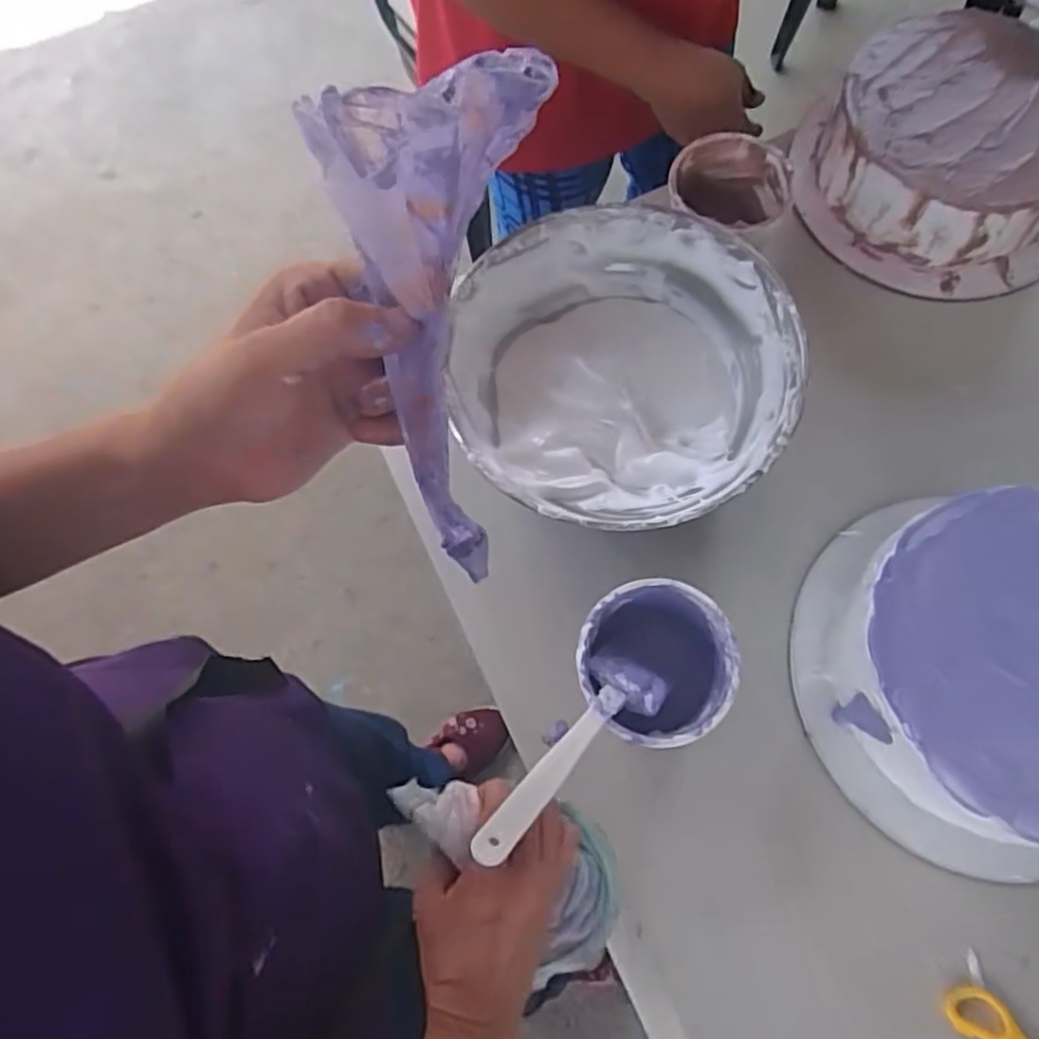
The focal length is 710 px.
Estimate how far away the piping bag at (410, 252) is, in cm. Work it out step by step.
Opposite edges: (324, 88), (483, 578)
Actual size ~ 18.4 cm
Apparent size = sqrt((483 - 324)**2 + (578 - 88)**2) = 515 px
Depth = focal length * actual size / apparent size = 710 * 18.4 / 515 = 25.4 cm
